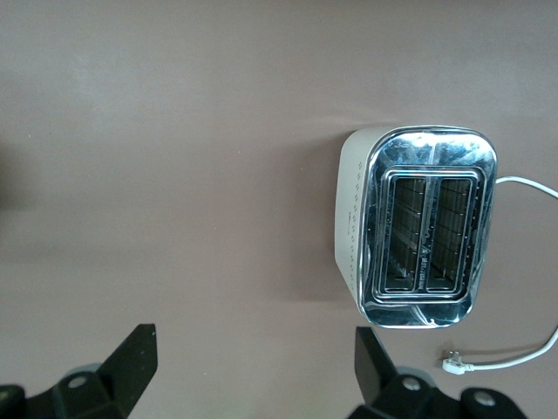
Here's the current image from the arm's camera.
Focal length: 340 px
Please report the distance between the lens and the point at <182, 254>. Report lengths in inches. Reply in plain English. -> Maybe 22.7 inches.
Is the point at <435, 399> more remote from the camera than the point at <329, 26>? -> No.
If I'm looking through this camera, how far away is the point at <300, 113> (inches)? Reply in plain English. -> I'd say 20.8 inches.
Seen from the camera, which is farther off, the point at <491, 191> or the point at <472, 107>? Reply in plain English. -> It would be the point at <472, 107>.
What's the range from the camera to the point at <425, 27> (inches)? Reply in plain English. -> 19.9 inches or so.
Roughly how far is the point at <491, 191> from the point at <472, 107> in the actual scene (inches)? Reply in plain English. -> approx 8.6 inches
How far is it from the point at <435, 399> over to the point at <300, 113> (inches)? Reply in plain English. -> The distance is about 18.8 inches.
